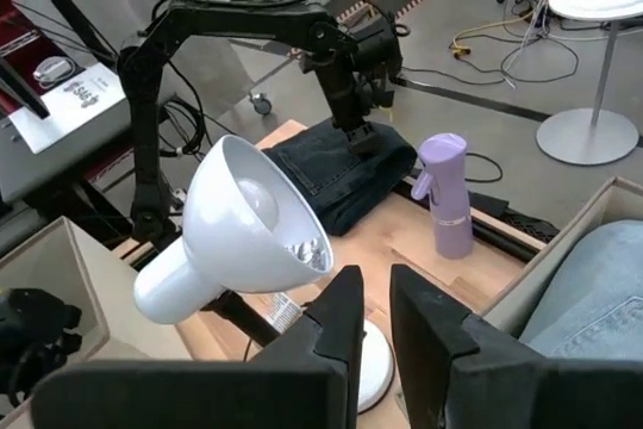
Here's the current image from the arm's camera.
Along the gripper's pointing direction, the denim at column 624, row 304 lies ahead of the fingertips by 5.9 in.
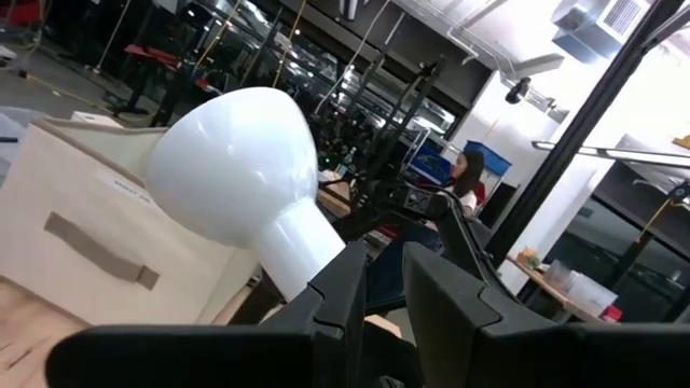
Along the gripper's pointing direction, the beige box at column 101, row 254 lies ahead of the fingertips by 11.0 in.
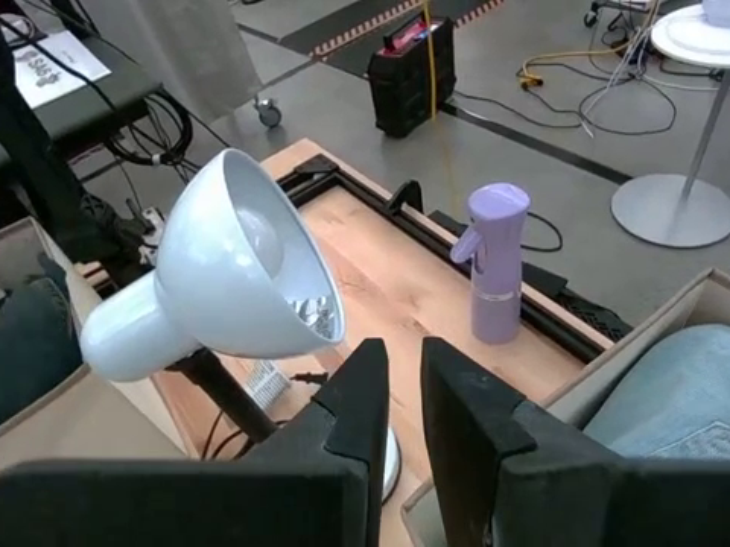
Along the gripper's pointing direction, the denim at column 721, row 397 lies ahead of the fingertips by 6.1 in.
